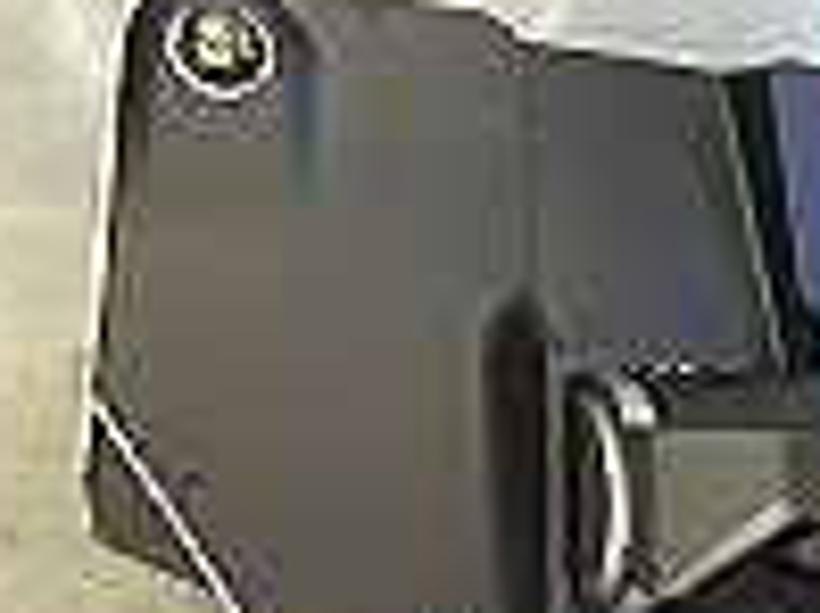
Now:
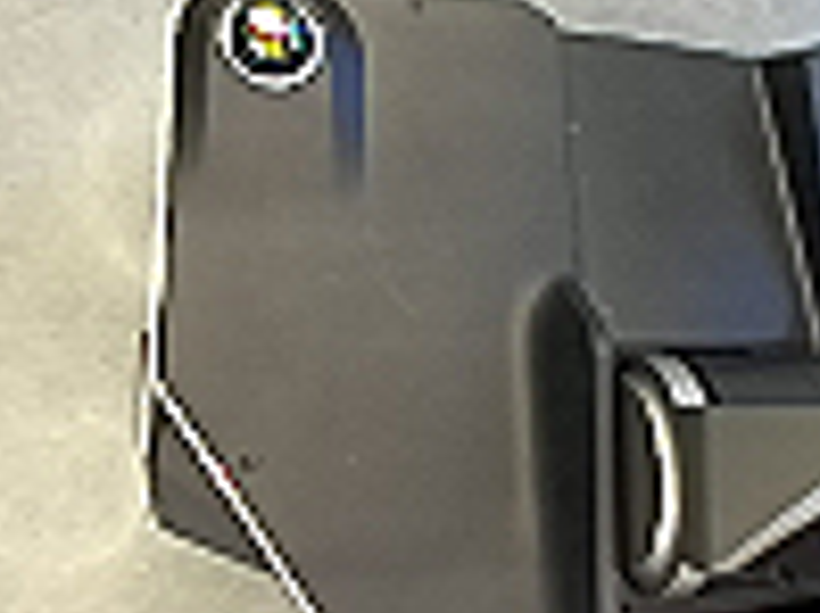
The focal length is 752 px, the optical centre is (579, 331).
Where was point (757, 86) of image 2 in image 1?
[724, 103]
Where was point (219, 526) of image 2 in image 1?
[161, 546]
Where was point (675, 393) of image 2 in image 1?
[625, 411]
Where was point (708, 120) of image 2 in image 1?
[670, 134]
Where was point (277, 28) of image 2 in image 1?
[227, 36]
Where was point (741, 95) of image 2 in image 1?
[707, 110]
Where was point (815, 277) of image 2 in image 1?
[774, 292]
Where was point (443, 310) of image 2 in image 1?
[395, 326]
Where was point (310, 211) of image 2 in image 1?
[259, 223]
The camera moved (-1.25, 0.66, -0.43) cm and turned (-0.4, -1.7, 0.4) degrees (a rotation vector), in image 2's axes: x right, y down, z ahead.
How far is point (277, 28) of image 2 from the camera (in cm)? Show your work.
Same point in image 1: (227, 36)
Lens distortion: small
With the camera's turn undone = (227, 36) rotated by (0.4, 1.7, -0.4) degrees = (251, 36)
Parallax in x = 251 - 277 = -26 px
Pixels from centre = 251 - 579 = -328 px
Depth = (focal length * move right - pixels from centre * move ahead) / parallax = (752 * (-1.25) - (-328) * (-0.43)) / (-26) = (-940 - 141.04) / (-26) = -1081.04 / (-26) = 41.6 cm
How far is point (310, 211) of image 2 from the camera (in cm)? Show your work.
Same point in image 1: (259, 223)
Lens distortion: small
With the camera's turn undone = (259, 223) rotated by (0.4, 1.7, -0.4) degrees = (284, 221)
Parallax in x = 284 - 310 = -26 px
Pixels from centre = 284 - 579 = -295 px
Depth = (focal length * move right - pixels from centre * move ahead) / parallax = (752 * (-1.25) - (-295) * (-0.43)) / (-26) = (-940 - 126.85) / (-26) = -1066.85 / (-26) = 41.0 cm
